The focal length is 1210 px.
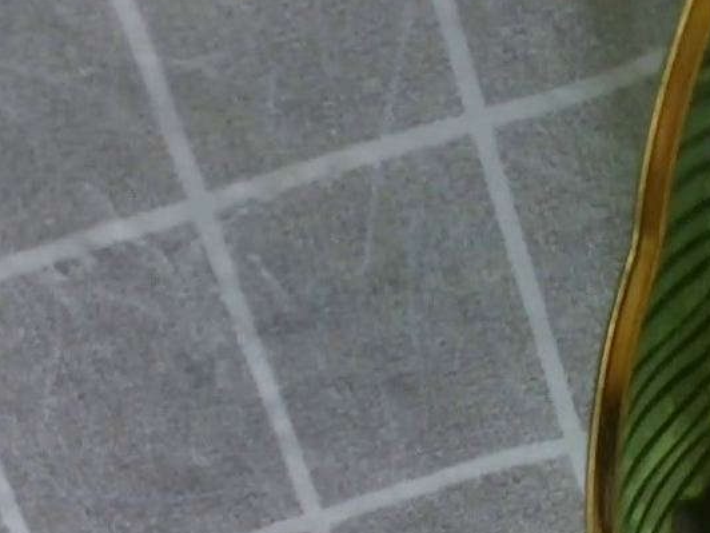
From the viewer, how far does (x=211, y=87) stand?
0.523 feet

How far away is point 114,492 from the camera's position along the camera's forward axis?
0.17 metres

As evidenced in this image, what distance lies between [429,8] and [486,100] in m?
0.01

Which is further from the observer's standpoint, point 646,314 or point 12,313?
point 12,313

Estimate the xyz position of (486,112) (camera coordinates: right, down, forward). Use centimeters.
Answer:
(1.8, -2.1, 16.2)

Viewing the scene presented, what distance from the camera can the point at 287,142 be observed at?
0.16m

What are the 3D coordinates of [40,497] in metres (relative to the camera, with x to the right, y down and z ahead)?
(-0.043, 0.032, 0.170)

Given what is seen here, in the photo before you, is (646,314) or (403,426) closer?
(646,314)

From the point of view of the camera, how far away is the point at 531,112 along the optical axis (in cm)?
16.2

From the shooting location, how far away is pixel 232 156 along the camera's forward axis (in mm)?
161

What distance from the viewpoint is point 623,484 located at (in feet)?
0.46

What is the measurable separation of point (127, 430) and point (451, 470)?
4.6cm

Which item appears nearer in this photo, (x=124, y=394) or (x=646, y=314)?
(x=646, y=314)

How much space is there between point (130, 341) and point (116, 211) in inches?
0.70

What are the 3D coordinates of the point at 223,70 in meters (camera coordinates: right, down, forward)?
(-0.017, -0.025, 0.159)

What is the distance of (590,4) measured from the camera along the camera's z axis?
6.28 inches

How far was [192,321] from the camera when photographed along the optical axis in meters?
0.17

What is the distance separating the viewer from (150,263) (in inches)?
6.44

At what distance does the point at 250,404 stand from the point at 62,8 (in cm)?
5.7

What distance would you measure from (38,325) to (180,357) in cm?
1.9
